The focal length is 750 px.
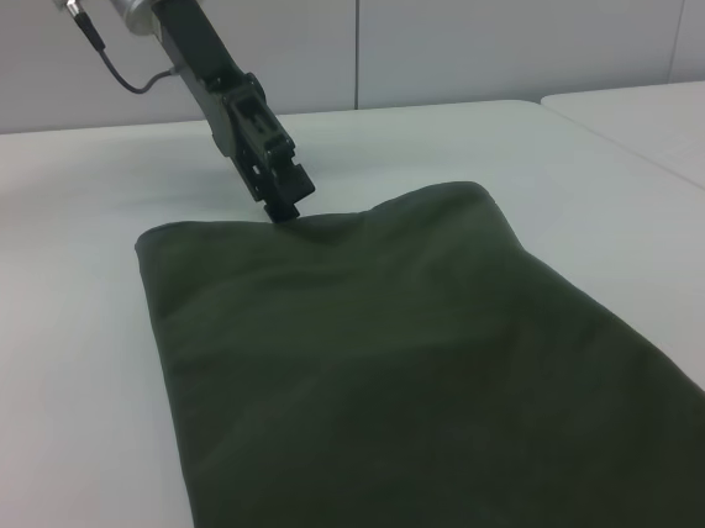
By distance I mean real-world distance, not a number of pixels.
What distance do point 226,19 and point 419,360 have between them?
0.50m

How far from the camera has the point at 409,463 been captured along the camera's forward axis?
0.30 metres

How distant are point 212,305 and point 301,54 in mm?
437

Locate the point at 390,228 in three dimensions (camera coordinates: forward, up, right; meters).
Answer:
(0.511, 0.024, 0.026)

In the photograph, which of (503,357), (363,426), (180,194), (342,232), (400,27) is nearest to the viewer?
(363,426)

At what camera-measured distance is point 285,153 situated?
1.636 feet

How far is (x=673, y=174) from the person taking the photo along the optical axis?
2.077 ft

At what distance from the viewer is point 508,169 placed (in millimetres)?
649

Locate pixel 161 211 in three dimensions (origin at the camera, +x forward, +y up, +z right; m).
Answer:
(0.569, 0.040, -0.146)

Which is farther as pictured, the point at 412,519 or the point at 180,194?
the point at 180,194

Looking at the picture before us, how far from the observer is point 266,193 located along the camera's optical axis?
0.54 meters

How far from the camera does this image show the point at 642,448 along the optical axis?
0.32 meters

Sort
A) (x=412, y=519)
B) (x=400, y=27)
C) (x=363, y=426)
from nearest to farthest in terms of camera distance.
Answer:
(x=412, y=519) → (x=363, y=426) → (x=400, y=27)

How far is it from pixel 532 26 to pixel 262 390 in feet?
2.08

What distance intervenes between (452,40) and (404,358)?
540 mm

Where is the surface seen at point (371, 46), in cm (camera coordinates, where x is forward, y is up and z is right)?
(80.1, 23.3, 2.0)

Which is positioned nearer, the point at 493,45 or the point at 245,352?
the point at 245,352

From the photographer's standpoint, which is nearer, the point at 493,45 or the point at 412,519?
the point at 412,519

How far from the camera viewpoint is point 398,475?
11.74 inches

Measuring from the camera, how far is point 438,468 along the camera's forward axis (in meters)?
0.30

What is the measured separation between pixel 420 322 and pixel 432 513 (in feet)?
0.46

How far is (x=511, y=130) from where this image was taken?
0.75m

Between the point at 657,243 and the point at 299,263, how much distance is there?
0.801ft
